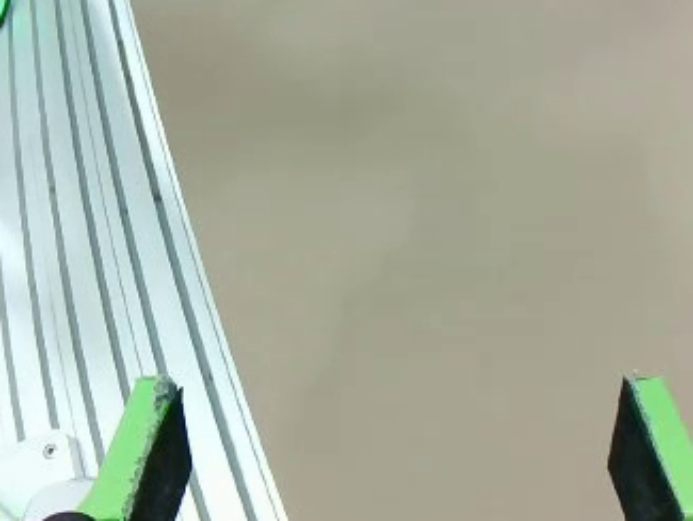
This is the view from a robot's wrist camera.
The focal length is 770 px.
The z-distance from the camera to the spot at pixel (60, 321) is 22.3 inches.
The direct distance between the spot at pixel (60, 321) and the spot at pixel (636, 325) works out to 16.6 inches.
The distance separating the spot at pixel (519, 492) and the spot at pixel (474, 336) is roughly 3.0 inches.
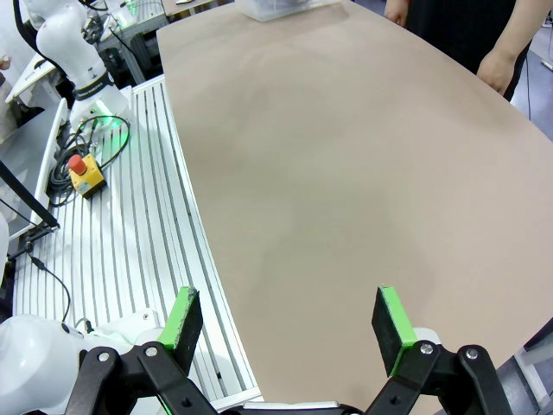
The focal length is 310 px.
The z-distance from the camera to the spot at pixel (70, 289) is 21.5 inches.
The direct distance between the spot at pixel (217, 259) and the spot at pixel (70, 289) works out to 16.5 inches.
The distance separating the spot at pixel (301, 217) and the spot at pixel (457, 257) is roughly 7.8 inches.
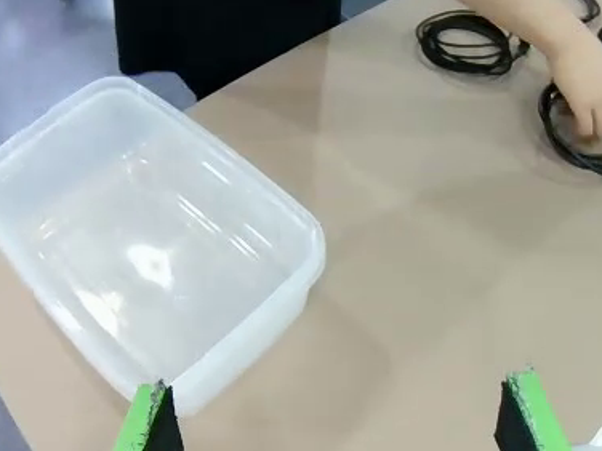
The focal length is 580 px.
The z-distance from the camera to the spot at pixel (487, 195) is 24.8 inches.
The direct distance between the spot at pixel (228, 19) and the spot at pixel (80, 74) works out to 63.2 inches.
The distance separating the spot at pixel (276, 303) and the spot at pixel (116, 328) is roughly 7.5 inches.
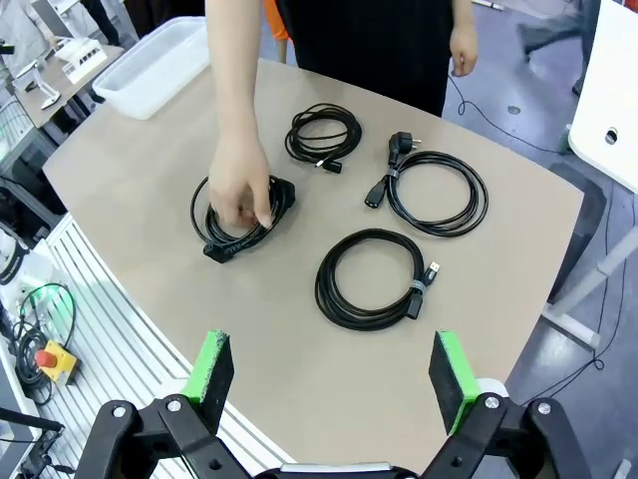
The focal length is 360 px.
The z-distance from the camera to the spot at pixel (497, 65) is 78.3 inches.
The direct distance between the spot at pixel (22, 195) and the spot at pixel (596, 222) works out to 102.6 inches.
The distance separating the spot at pixel (497, 65) and the spot at pixel (540, 332) is roughly 69.8 inches.
